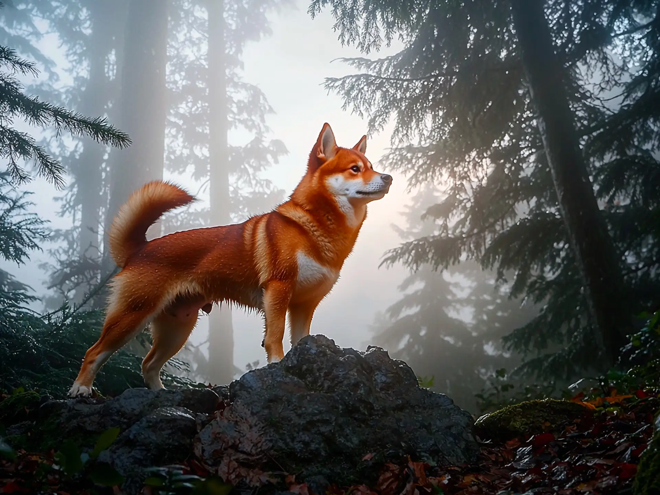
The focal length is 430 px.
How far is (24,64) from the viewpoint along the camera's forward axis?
4426 mm

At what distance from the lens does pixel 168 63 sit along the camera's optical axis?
1777cm

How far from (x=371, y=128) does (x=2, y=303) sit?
6.66 meters

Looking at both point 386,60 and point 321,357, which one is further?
point 386,60

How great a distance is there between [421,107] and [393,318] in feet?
41.6

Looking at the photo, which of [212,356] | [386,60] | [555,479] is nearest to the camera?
[555,479]

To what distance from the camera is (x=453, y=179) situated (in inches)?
359

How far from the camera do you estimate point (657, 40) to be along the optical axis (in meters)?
6.63

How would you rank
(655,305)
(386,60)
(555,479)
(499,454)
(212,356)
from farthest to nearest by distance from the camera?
(212,356)
(386,60)
(655,305)
(499,454)
(555,479)

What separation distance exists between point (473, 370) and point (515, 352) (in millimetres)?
1561

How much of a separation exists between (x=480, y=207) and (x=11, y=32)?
83.8ft

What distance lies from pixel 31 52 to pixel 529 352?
26129 mm

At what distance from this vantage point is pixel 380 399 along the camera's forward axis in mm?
2768

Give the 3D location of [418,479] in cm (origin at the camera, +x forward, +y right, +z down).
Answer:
(225, 46, 121)

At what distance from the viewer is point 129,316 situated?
121 inches

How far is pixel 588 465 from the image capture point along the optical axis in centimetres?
211

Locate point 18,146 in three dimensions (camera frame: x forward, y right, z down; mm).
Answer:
(4324, -3112, -1007)

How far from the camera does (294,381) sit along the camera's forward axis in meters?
2.67

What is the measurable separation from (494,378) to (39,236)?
43.1ft

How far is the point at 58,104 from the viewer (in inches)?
833

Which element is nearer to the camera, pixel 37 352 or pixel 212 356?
pixel 37 352

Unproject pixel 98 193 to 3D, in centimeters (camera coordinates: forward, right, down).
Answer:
(1891, -1010, -236)

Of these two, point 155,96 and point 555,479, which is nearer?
point 555,479
